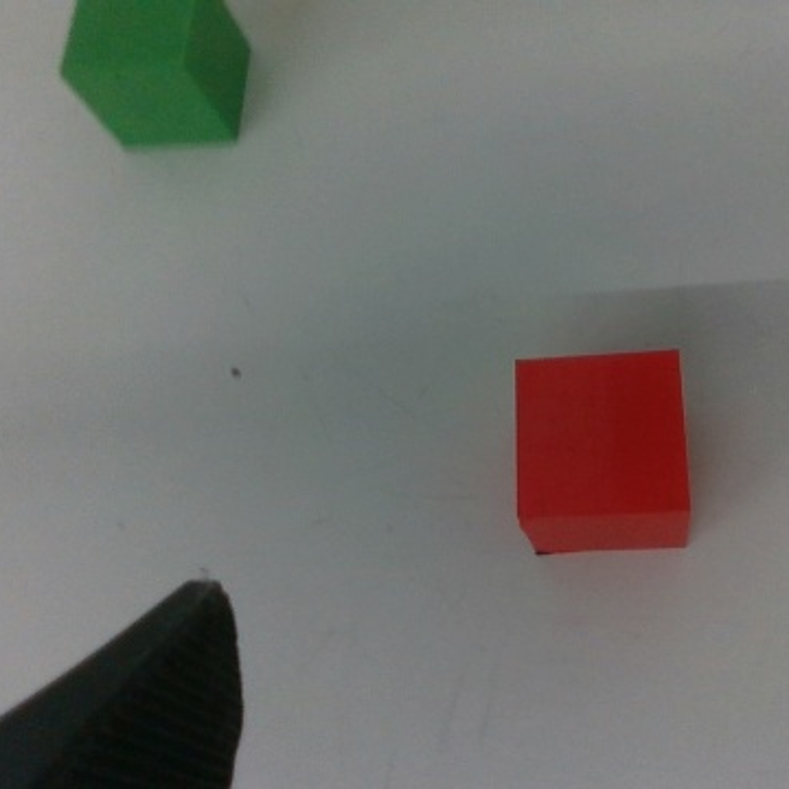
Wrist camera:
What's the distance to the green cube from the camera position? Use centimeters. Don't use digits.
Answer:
thirty-seven centimetres
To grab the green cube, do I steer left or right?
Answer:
left
